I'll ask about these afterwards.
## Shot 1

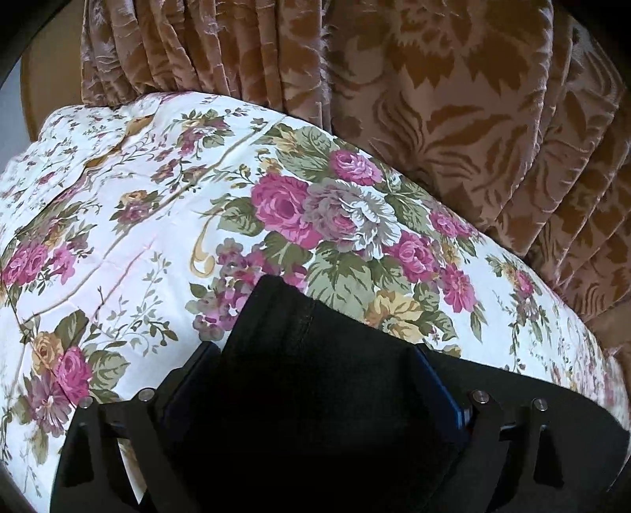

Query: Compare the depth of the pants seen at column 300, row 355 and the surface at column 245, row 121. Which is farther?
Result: the surface at column 245, row 121
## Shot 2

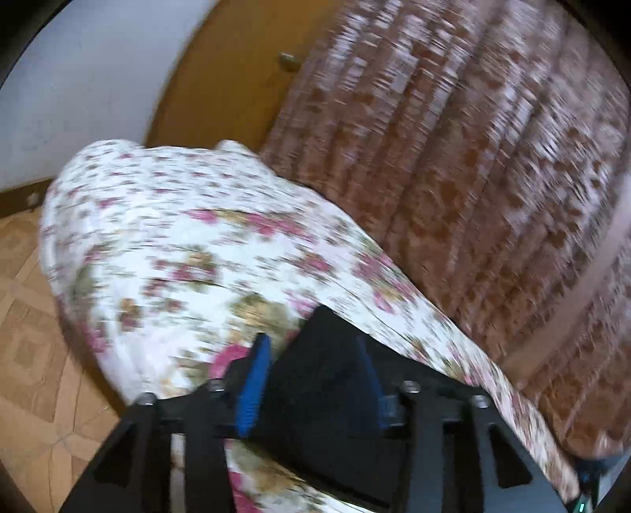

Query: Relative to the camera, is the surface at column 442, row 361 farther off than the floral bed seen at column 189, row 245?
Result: yes
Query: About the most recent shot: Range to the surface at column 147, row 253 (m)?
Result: 0.215 m
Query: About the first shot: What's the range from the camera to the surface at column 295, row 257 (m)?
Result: 0.134 m
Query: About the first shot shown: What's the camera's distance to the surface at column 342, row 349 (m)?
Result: 0.103 m
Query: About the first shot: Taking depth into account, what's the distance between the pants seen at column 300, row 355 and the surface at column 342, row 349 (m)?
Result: 0.019 m
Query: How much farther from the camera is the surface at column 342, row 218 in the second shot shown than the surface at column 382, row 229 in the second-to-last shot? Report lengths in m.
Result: 0.485 m
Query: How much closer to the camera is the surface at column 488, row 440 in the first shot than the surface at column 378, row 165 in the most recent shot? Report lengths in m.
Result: 0.540 m
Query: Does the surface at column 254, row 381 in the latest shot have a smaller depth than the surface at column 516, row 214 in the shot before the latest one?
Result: yes
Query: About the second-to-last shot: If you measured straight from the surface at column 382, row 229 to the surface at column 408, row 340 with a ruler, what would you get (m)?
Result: 0.082 m
